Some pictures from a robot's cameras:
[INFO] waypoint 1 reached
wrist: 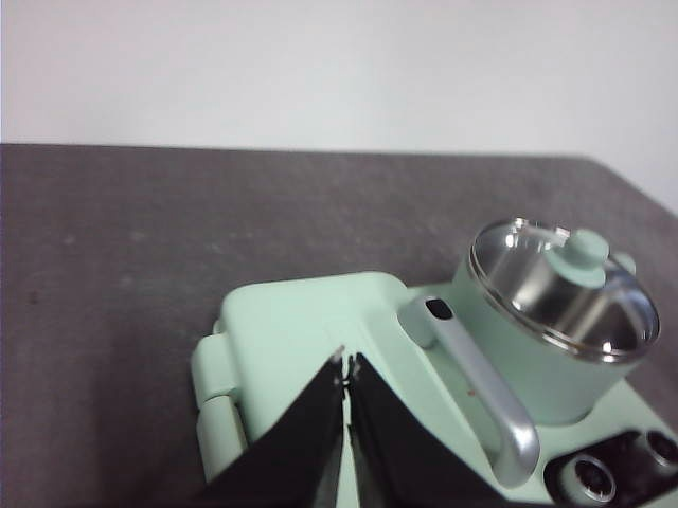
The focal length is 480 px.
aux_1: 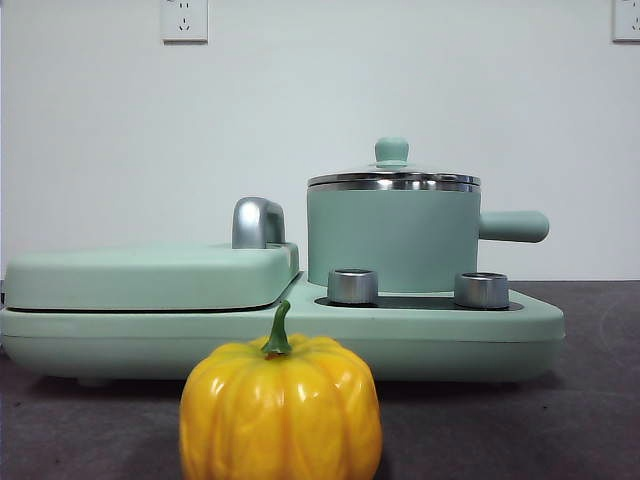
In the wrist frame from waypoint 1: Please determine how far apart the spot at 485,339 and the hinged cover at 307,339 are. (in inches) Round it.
Around 5 inches, point to point.

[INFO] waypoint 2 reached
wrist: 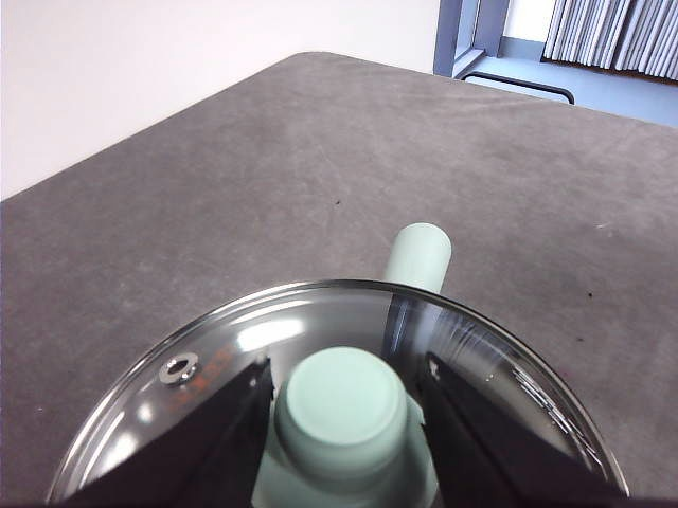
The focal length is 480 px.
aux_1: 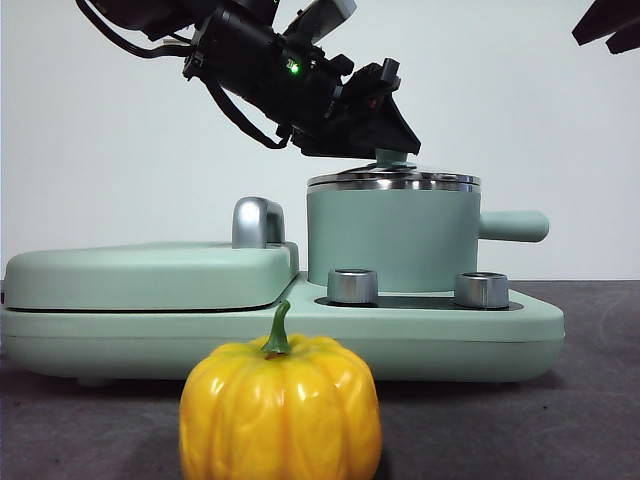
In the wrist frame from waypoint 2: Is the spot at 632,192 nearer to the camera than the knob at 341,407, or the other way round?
The knob at 341,407, I think.

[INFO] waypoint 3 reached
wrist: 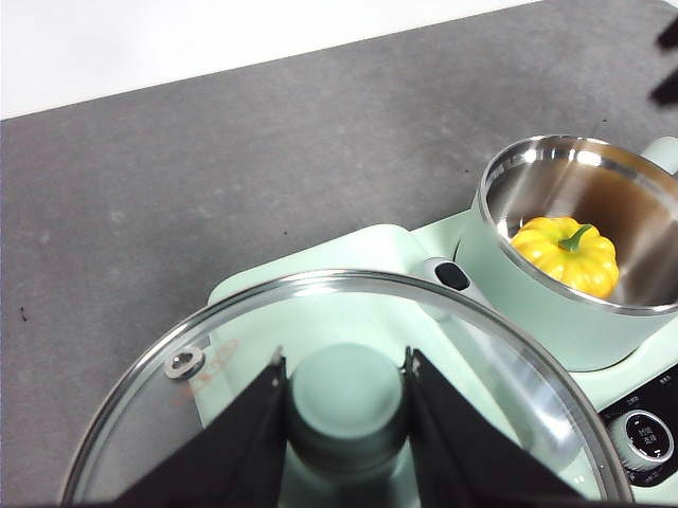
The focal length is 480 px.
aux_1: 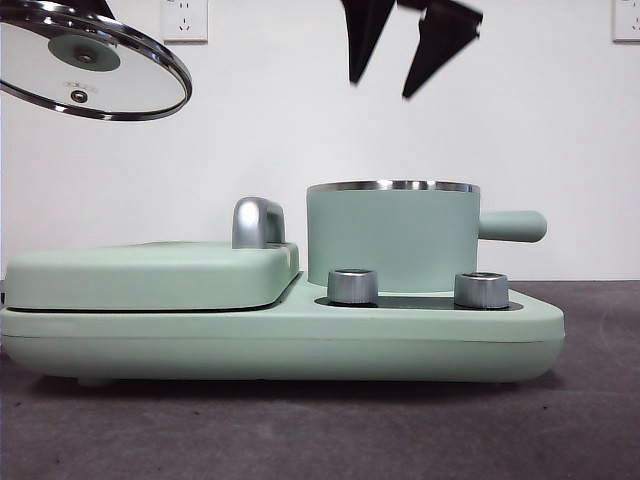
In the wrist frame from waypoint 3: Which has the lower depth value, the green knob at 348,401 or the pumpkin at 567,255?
I'd say the green knob.

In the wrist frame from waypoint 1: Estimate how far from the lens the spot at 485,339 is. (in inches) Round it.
Approximately 14 inches.

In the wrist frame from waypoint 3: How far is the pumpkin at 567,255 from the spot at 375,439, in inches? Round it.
About 11 inches apart.

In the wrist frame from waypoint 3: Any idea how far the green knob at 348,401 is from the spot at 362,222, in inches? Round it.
Just about 15 inches.

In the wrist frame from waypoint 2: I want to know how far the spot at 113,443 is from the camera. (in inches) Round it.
Its depth is about 6 inches.

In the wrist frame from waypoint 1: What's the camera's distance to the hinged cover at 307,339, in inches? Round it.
About 14 inches from the camera.

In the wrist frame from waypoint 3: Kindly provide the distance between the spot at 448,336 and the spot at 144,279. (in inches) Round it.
They're about 13 inches apart.

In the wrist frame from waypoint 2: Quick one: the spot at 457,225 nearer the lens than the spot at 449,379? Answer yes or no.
no

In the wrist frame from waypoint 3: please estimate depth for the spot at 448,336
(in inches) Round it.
It's roughly 7 inches from the lens.

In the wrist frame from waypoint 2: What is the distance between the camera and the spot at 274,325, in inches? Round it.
The camera is 7 inches from the spot at 274,325.

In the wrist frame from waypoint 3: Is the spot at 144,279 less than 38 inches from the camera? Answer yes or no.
yes

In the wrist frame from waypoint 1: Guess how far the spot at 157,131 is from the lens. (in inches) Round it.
Roughly 26 inches from the viewpoint.

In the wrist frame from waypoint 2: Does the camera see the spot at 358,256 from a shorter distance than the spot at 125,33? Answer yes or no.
yes

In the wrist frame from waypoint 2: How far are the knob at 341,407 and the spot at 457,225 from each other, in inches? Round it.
It comes to 15 inches.

